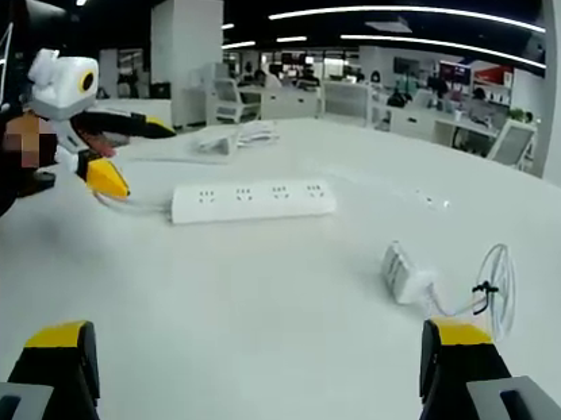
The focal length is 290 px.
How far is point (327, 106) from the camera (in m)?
2.364
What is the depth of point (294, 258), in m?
0.278
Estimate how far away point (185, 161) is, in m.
0.578
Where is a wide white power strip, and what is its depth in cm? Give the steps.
Pixel: (283, 197)
Endpoints: (172, 205), (333, 195)
Apparent size = sqrt((333 - 172)^2 + (205 - 195)^2) = 161 px
True size ≈ 20.2 cm
Depth = focal length * true size / apparent size = 290 * 20.2 / 161 = 36.4 cm
